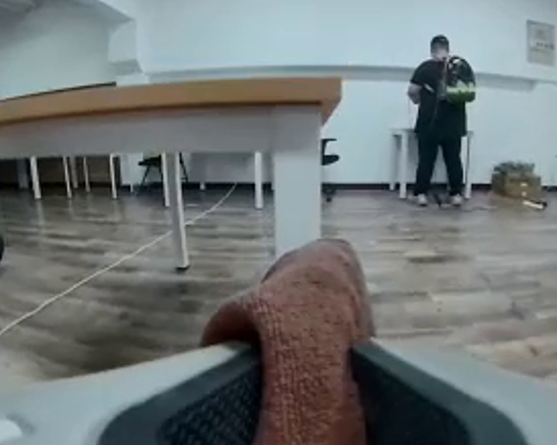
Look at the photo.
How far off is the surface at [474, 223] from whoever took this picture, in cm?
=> 213.6 cm
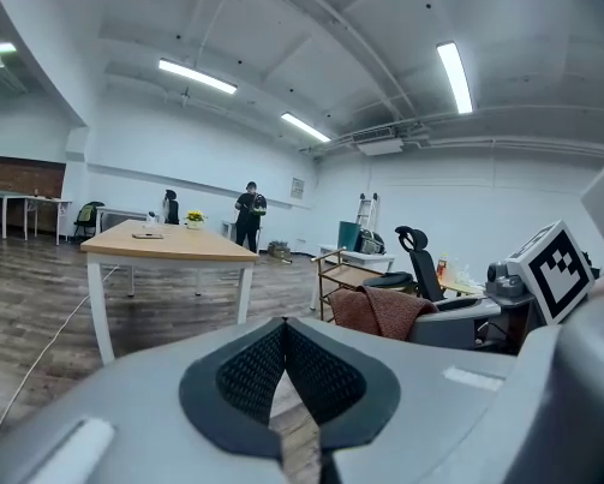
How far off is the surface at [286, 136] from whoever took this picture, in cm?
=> 395.3 cm
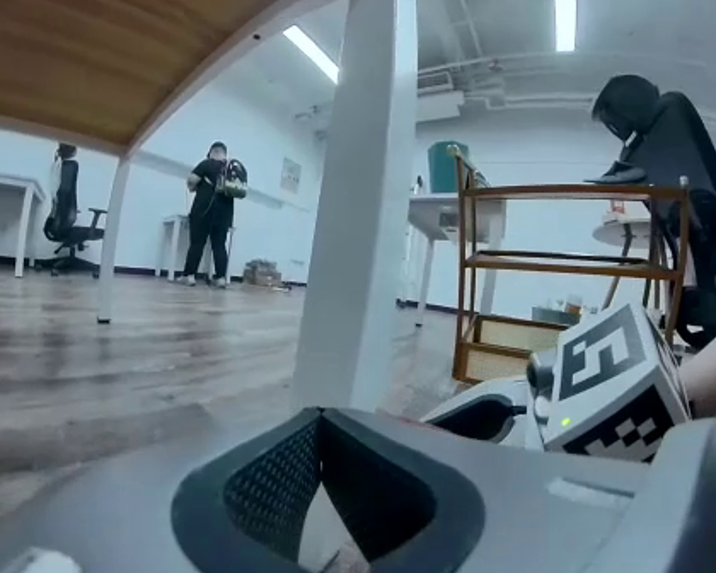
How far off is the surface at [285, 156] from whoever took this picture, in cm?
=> 394.7 cm
